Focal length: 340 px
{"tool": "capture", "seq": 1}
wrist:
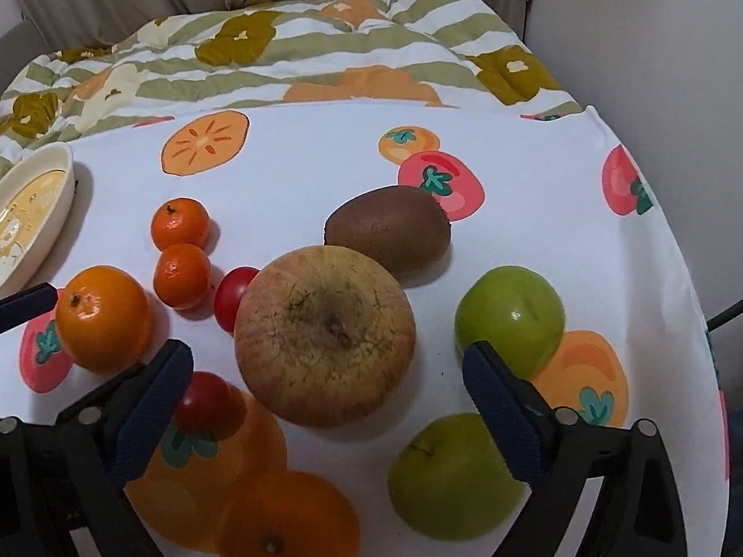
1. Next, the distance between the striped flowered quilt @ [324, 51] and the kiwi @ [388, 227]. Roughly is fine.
roughly 63 centimeters
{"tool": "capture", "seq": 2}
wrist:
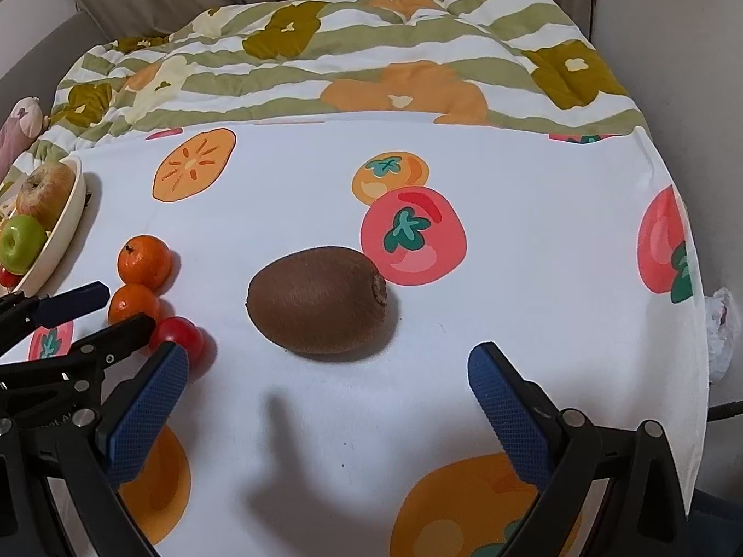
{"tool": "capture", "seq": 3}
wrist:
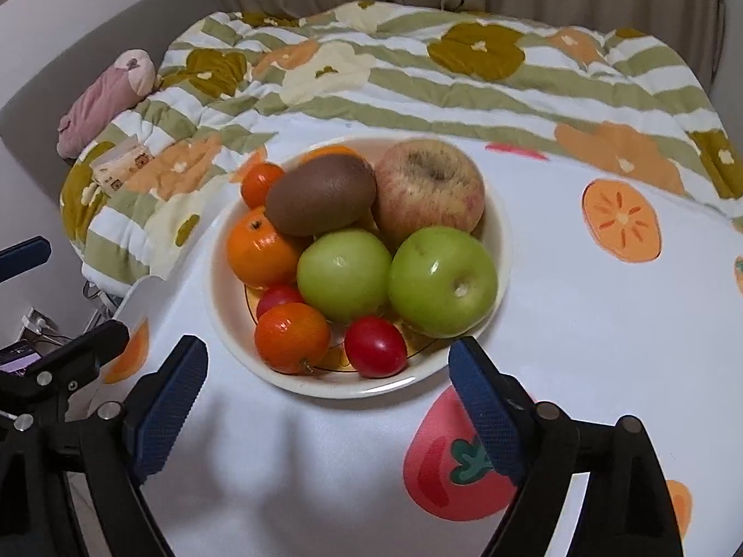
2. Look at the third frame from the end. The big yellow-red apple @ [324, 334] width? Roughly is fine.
roughly 6 centimeters
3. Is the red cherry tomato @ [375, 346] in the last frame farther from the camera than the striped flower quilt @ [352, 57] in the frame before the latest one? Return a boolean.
false
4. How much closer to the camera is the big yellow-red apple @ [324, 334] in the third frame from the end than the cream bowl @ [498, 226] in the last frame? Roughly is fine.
7 centimeters
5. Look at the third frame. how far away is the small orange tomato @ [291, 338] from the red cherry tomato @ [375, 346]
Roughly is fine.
roughly 4 centimeters
